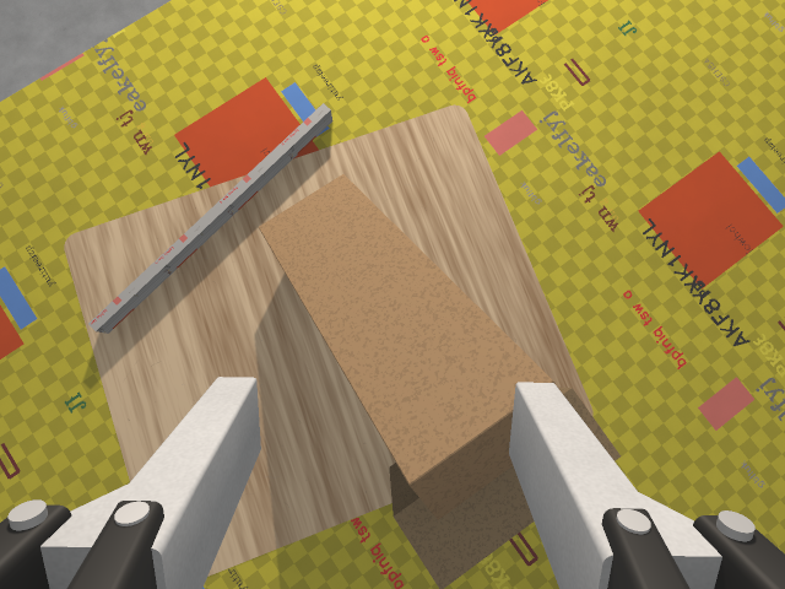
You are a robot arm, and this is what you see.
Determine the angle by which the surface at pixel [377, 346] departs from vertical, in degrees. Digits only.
52
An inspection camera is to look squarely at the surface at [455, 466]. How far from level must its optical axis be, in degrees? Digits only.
38
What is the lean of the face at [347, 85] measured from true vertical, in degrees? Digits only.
90
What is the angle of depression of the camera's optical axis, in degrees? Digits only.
81
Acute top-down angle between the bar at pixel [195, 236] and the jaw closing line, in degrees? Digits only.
47
